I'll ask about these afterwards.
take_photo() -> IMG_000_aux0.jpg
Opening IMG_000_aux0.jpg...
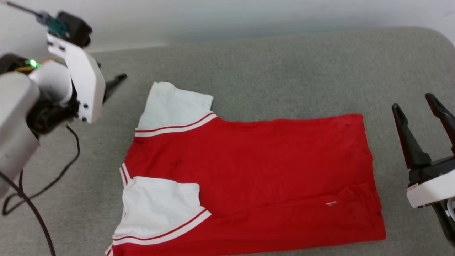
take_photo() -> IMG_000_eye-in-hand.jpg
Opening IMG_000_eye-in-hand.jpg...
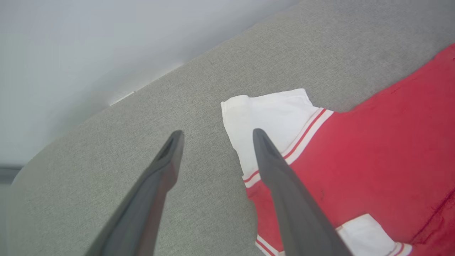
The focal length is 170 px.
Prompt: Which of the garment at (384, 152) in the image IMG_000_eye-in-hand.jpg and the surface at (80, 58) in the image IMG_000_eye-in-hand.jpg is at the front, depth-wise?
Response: The garment at (384, 152) in the image IMG_000_eye-in-hand.jpg.

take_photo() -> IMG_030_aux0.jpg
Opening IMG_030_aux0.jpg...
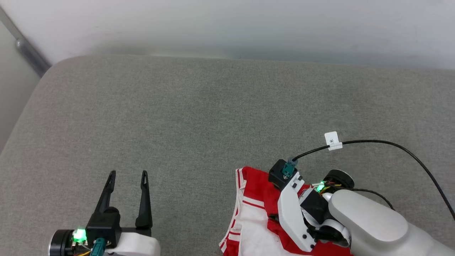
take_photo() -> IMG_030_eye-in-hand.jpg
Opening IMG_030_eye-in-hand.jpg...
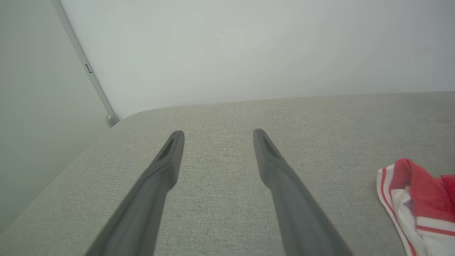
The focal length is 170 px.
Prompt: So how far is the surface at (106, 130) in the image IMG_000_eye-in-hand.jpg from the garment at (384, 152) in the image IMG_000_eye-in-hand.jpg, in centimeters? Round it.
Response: approx 44 centimetres

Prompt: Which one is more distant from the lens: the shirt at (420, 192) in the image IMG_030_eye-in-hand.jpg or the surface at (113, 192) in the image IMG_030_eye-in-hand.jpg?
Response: The surface at (113, 192) in the image IMG_030_eye-in-hand.jpg is further away.

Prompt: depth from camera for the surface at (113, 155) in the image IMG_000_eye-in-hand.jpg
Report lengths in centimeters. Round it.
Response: About 28 centimetres.

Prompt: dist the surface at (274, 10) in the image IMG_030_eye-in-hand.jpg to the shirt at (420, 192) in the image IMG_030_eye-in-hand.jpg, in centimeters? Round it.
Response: The distance is about 55 centimetres.

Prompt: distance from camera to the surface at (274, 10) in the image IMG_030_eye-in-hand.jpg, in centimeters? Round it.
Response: 52 centimetres, roughly.

